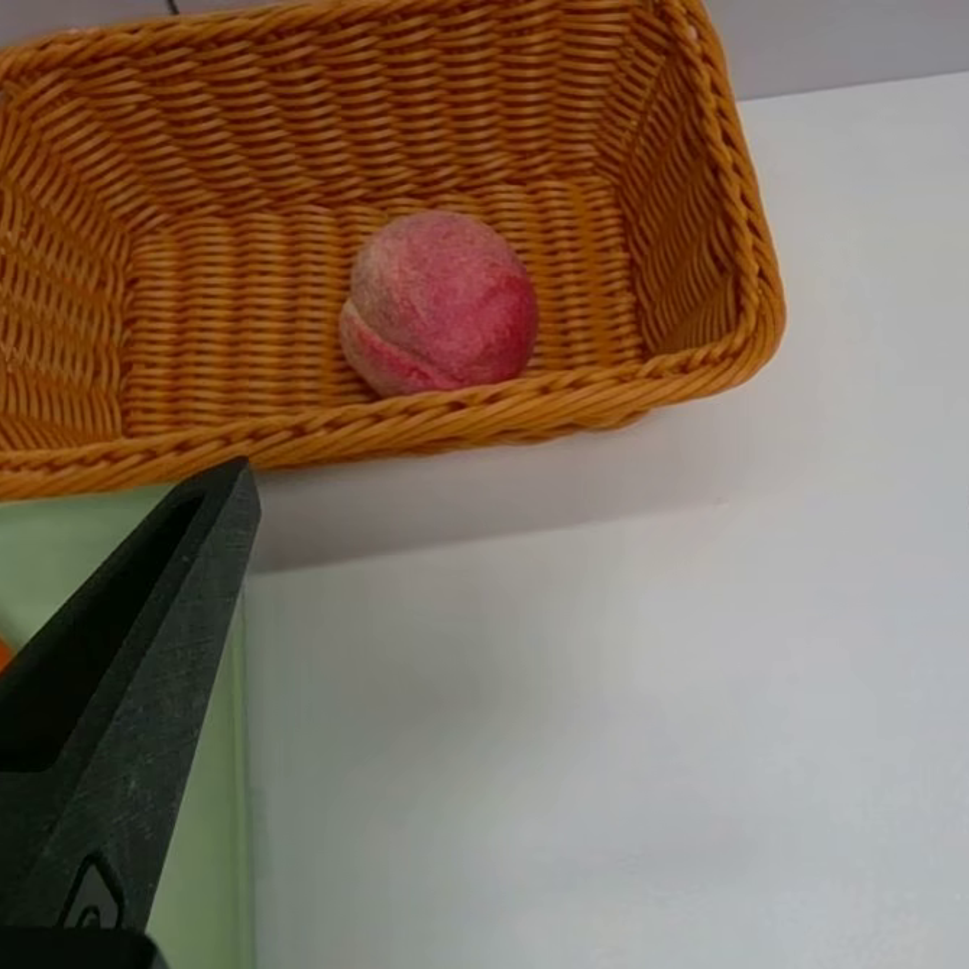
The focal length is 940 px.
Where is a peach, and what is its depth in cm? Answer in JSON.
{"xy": [440, 316], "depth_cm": 32.5}
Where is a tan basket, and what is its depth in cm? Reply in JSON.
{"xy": [182, 154], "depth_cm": 40.5}
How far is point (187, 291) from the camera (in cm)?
41.6
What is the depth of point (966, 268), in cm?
42.2
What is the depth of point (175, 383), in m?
0.398
